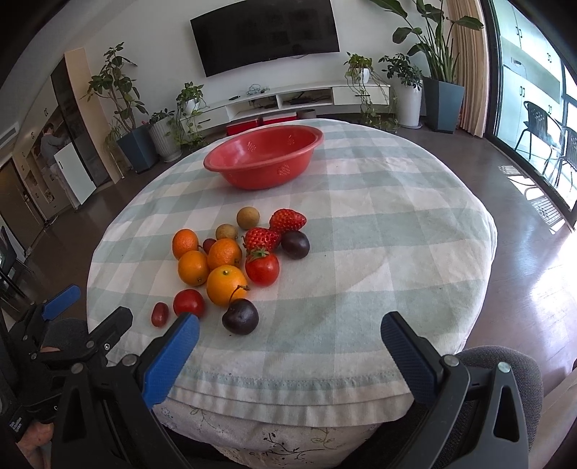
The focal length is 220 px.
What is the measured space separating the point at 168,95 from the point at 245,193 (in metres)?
2.491

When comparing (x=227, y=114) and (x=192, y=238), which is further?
(x=227, y=114)

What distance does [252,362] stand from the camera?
15.6 centimetres

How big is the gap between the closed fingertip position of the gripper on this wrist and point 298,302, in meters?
0.063

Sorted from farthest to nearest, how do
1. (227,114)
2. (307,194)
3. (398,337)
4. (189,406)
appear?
(227,114), (307,194), (189,406), (398,337)

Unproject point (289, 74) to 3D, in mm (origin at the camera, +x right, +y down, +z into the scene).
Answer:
(2, -1761, 1688)

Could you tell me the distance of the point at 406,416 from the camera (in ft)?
0.335

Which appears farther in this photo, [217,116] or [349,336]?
[217,116]

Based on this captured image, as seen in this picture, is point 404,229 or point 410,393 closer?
point 410,393

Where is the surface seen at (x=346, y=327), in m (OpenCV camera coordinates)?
(0.046, 0.061, 0.165)

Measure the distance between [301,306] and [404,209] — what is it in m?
0.177

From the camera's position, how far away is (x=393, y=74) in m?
1.376

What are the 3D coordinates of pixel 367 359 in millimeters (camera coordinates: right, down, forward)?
(58, 81, 144)

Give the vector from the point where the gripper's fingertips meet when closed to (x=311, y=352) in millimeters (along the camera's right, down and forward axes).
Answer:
(16, 41, 27)

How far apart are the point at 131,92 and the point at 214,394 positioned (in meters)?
2.994

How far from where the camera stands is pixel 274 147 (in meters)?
0.399

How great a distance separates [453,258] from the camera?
0.611 feet

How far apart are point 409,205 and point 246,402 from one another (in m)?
0.276

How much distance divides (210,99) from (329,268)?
2.481 meters

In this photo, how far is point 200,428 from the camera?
120 mm

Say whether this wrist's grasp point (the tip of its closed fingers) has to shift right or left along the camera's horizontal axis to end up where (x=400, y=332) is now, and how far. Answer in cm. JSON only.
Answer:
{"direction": "right", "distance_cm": 4.7}

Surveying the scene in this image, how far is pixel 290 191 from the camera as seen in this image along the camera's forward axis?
12.20 inches

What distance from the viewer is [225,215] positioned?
0.998ft

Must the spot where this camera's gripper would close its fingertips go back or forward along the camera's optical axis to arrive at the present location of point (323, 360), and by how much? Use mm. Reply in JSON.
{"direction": "forward", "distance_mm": 21}

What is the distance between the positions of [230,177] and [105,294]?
0.853 feet

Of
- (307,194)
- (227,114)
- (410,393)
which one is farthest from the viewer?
(227,114)

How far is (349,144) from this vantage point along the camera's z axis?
400mm
